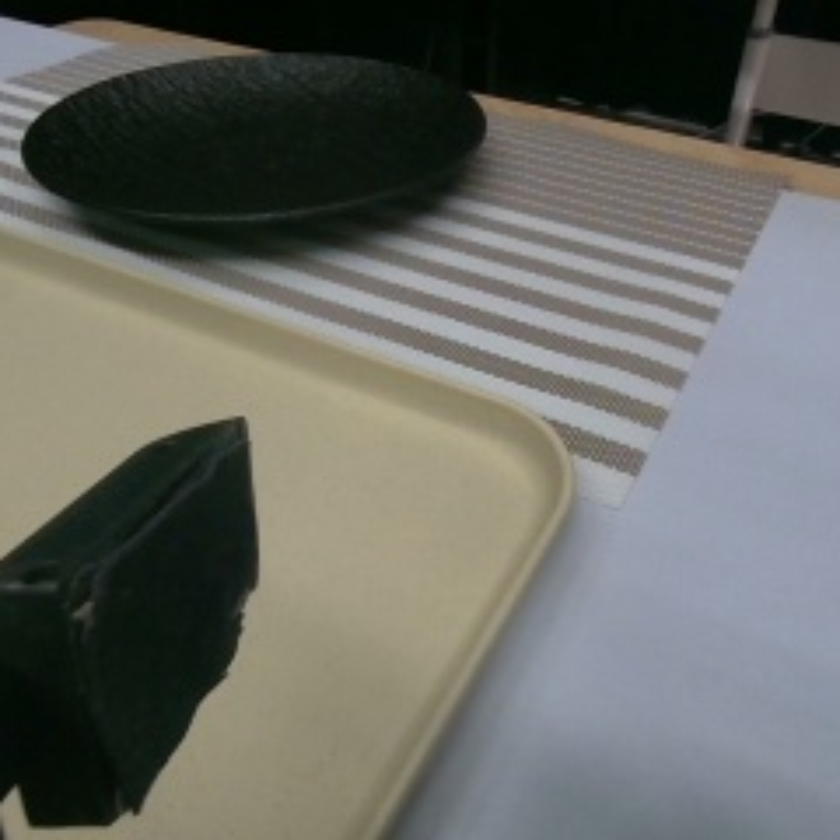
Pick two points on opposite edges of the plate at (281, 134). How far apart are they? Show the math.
True size ≈ 20.4 cm
Opposite edges: (22, 146), (484, 128)
Size in pixels = √((484 − 22)² + (146 − 128)²) = 462 px
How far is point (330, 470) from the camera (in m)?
0.215
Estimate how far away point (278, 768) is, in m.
0.153
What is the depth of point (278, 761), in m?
0.154
